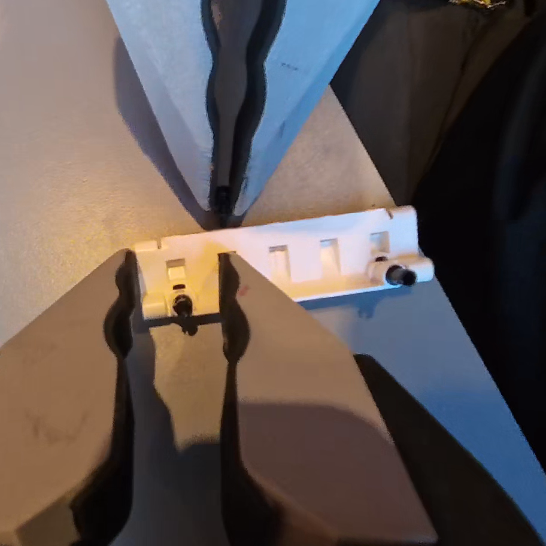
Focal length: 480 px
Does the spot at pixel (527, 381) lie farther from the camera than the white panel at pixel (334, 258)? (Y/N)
Y.

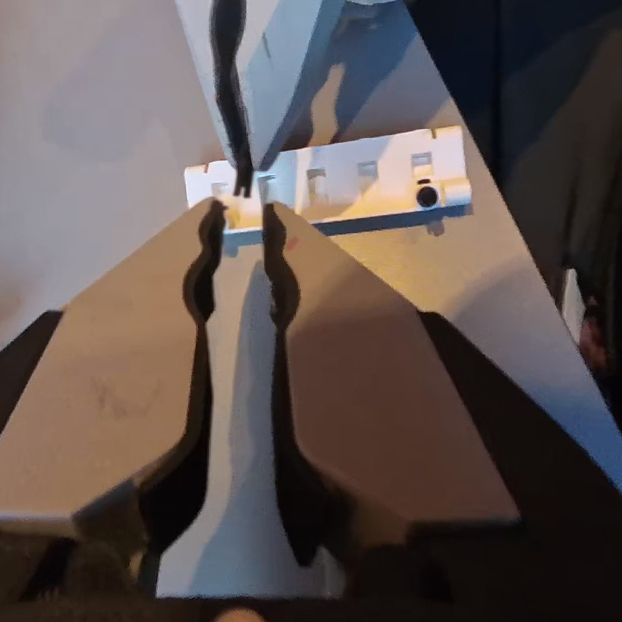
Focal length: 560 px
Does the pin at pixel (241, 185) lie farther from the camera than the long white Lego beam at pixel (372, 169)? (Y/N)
N.

